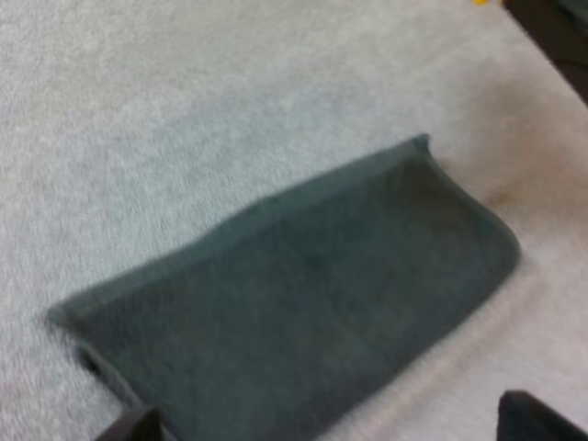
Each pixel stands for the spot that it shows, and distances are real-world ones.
<question>How much distance lies between the spot at (124, 68) and the spot at (67, 344), point to point? A rough figure will do.</question>
<answer>16 cm</answer>
<question>Checking: how far is the spot at (417, 220) from the spot at (88, 146)? A rough figure will do.</question>
<answer>20 cm</answer>
<question>Which is nearer in depth, the spot at (124, 68) or the spot at (67, 344)?</question>
<answer>the spot at (67, 344)</answer>
<question>So how far away from us is the spot at (417, 220) in this picture? A rough figure will do.</question>
<answer>36 cm</answer>
<question>How far is the spot at (186, 348) to the spot at (126, 284)? A rough figure will do.</question>
<answer>4 cm</answer>
